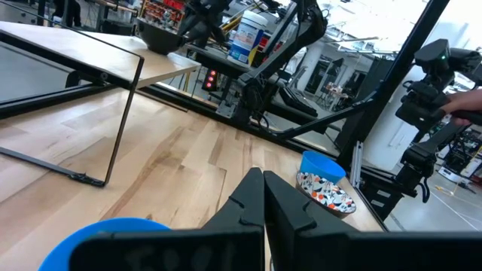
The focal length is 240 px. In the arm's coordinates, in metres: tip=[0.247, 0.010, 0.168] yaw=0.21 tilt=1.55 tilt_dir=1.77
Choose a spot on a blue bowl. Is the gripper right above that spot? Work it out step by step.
Blue bowl: at (62, 252)
Spot straight below the gripper: below the picture
Offset right in the picture ≈ -0.107 m
Offset up in the picture ≈ 0.049 m
Picture right, in the arm's axes = (cos(yaw), sin(yaw)) = (cos(0.21), sin(0.21)) = (0.978, 0.208)
Picture up, in the arm's axes = (-sin(yaw), cos(yaw)) = (-0.208, 0.978)
Move = offset right * picture right + offset up * picture up = -0.107 * (0.978, 0.208) + 0.049 * (-0.208, 0.978) = (-0.115, 0.026) m
New position = tip + move = (0.247, 0.010) + (-0.115, 0.026) = (0.132, 0.036) m
Length of the move = sqrt((-0.115)^2 + 0.026^2) = 0.118 m
Lined up (within 0.02 m)? 0.118 >= 0.02, so no
